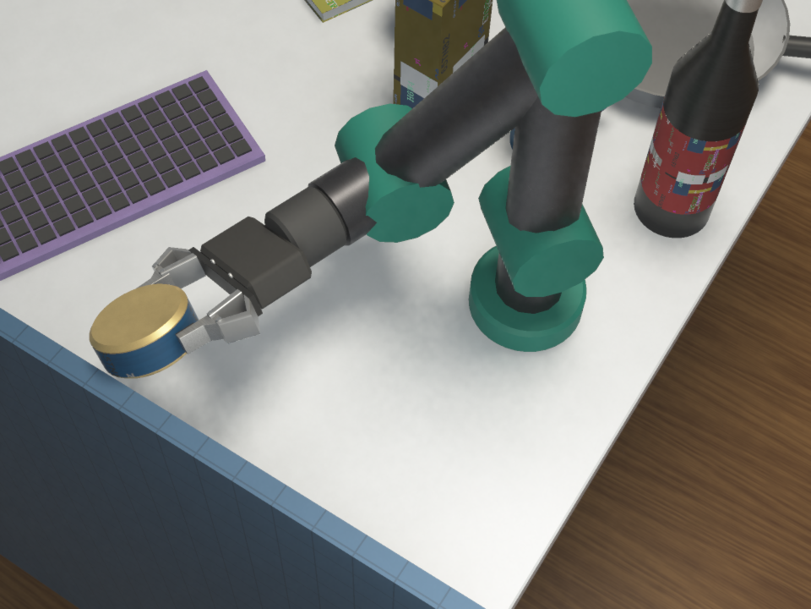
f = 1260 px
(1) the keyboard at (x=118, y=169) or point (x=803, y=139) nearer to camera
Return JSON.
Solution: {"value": "keyboard at (x=118, y=169)"}
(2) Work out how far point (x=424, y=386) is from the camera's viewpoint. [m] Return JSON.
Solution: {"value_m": 1.15}
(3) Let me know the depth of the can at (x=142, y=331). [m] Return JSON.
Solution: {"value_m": 0.99}
